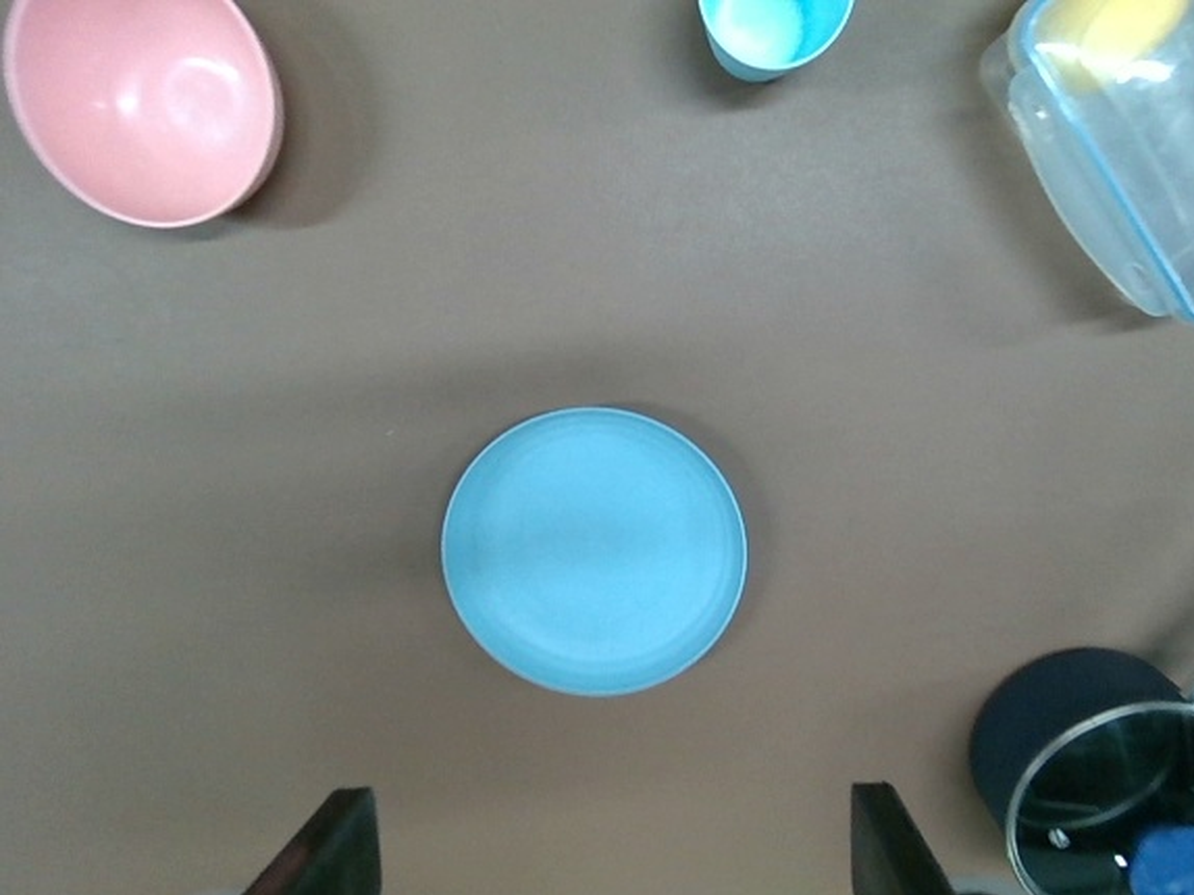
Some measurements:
**Question:** What's the actual width across the blue plate near column 593, row 531?
**Answer:** In reality, the blue plate near column 593, row 531 is 0.202 m wide.

**Question:** At what distance from the camera does the blue plate near column 593, row 531 appear?
**Answer:** Measured from the camera, the blue plate near column 593, row 531 is 0.544 m away.

**Question:** How much distance separates the camera from the pink plate near column 146, row 103?
**Answer:** The range from the camera to the pink plate near column 146, row 103 is 0.465 m.

